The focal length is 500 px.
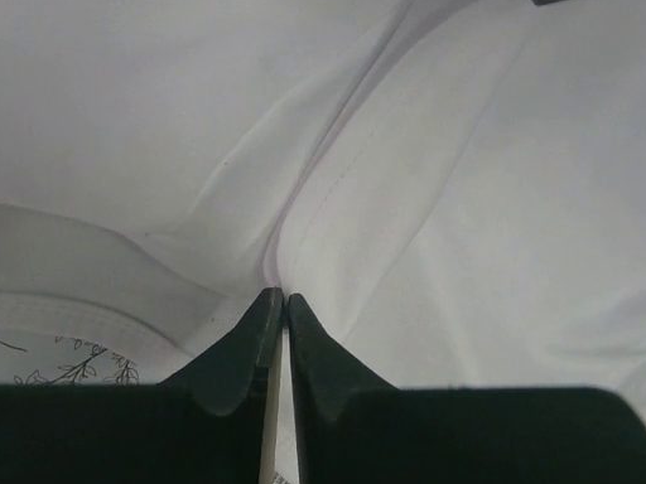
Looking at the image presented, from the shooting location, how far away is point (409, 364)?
21.7 centimetres

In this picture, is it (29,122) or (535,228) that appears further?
(535,228)

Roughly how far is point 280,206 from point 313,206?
0.012 meters

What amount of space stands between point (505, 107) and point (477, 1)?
0.134ft

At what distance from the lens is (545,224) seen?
22.2 centimetres

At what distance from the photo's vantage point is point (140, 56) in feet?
0.422

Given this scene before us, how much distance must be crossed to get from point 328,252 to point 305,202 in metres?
0.021

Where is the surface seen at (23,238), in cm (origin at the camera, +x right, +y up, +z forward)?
(-8.4, 0.1, 13.2)

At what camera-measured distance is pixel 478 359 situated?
23.8 centimetres

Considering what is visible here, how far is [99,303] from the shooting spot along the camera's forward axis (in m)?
0.149

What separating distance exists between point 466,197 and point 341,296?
2.47 inches

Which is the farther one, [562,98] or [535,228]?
[535,228]

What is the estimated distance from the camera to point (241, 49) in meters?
0.139

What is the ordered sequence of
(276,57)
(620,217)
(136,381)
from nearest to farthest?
(276,57)
(136,381)
(620,217)

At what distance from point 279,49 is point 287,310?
76 mm

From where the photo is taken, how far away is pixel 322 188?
165 mm

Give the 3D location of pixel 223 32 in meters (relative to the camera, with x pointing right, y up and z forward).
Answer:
(-0.028, 0.059, 0.136)

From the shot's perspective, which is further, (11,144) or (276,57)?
(276,57)

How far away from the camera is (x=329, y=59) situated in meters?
0.151

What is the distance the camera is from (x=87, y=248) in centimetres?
14.1

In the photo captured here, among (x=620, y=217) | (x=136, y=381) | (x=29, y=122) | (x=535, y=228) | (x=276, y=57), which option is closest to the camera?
(x=29, y=122)

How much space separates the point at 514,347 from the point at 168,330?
0.558 feet

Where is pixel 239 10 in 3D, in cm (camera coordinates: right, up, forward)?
(-2.3, 6.4, 13.6)
